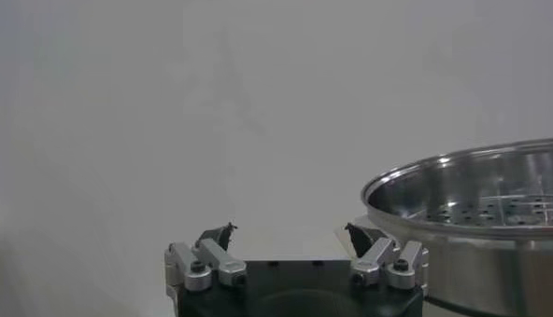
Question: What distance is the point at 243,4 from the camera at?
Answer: Its depth is about 58.2cm.

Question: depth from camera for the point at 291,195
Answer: 63.7cm, roughly.

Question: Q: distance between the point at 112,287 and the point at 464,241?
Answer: About 63.8cm apart.

